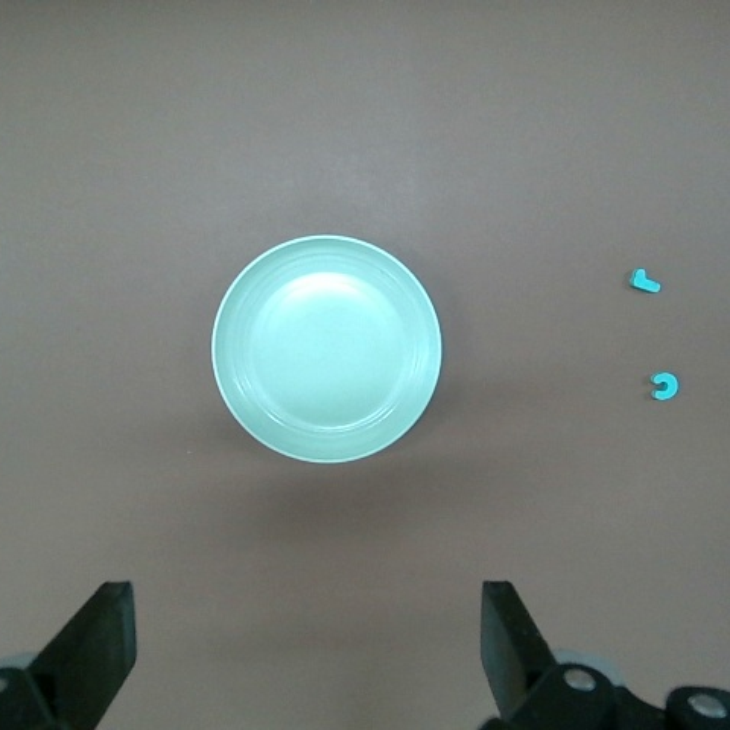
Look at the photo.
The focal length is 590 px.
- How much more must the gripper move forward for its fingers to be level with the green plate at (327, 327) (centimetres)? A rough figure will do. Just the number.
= 36
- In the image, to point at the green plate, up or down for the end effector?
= up
